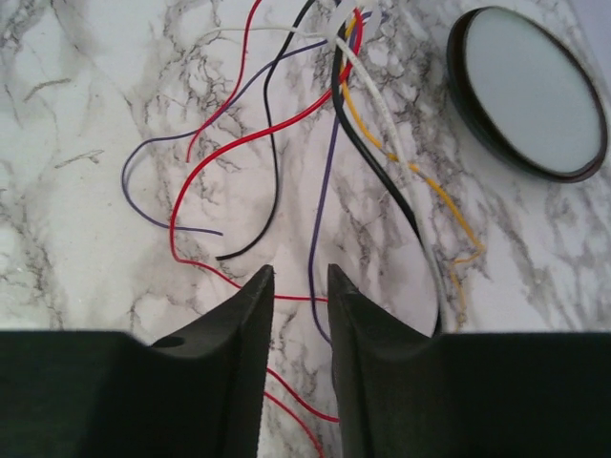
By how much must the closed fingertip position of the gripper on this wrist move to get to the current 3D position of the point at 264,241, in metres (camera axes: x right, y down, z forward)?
(-0.023, -0.011, 0.108)

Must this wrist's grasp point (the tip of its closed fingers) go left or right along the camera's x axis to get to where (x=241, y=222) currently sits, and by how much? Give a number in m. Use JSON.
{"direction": "left", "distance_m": 0.039}

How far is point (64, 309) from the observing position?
0.205 meters

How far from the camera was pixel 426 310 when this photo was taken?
0.283 meters

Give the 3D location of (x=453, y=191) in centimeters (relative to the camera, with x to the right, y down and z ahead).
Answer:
(13.0, -3.5, 33.1)

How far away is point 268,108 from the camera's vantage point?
0.293m

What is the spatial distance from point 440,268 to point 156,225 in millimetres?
215

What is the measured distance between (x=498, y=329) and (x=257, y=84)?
10.86 inches

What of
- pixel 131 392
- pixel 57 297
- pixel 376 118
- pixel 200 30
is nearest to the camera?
pixel 131 392

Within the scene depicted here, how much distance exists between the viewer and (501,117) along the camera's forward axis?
1.149 feet

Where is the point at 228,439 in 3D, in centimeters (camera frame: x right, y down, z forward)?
(-1.3, 3.5, 6.3)

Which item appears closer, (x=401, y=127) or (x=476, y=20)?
(x=401, y=127)

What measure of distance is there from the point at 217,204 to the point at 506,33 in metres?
0.356

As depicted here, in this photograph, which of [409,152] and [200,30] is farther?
[409,152]

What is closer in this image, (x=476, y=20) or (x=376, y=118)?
(x=376, y=118)

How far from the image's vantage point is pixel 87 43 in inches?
10.20

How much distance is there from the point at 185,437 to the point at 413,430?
2.6 centimetres

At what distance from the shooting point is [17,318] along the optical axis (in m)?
0.197

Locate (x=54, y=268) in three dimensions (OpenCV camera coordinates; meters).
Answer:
(-0.143, 0.021, 0.210)

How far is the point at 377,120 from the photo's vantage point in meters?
0.326

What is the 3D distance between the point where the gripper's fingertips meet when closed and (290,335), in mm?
106

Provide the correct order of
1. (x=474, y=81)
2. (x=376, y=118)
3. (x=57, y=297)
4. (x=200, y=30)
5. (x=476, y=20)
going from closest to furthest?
(x=57, y=297) → (x=200, y=30) → (x=376, y=118) → (x=474, y=81) → (x=476, y=20)

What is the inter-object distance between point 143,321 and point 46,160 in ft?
0.378

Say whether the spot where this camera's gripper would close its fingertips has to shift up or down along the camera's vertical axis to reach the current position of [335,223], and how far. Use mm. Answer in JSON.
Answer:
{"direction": "up", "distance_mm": 23}

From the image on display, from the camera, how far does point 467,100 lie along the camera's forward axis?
1.105 ft

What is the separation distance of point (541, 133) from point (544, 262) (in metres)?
0.128

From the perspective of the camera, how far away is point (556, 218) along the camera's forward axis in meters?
0.365
